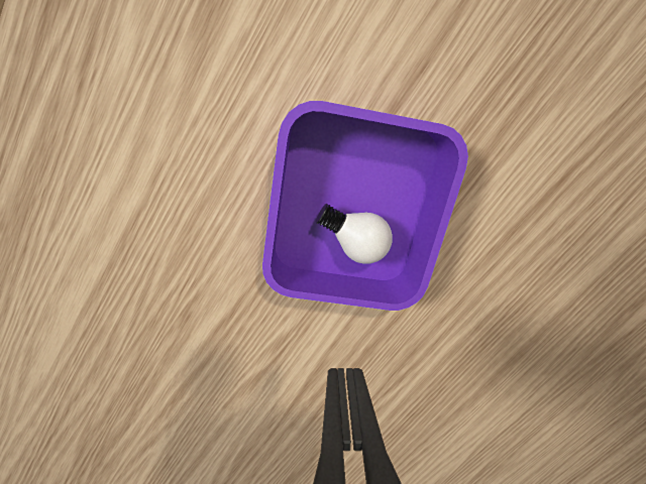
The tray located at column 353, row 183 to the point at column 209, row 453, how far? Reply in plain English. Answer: About 32.1 cm apart.
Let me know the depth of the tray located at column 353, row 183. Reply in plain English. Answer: Approximately 25.3 cm.
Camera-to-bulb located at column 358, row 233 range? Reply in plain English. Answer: Approximately 23.1 cm.
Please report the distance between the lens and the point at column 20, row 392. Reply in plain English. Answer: Maybe 31.4 cm.
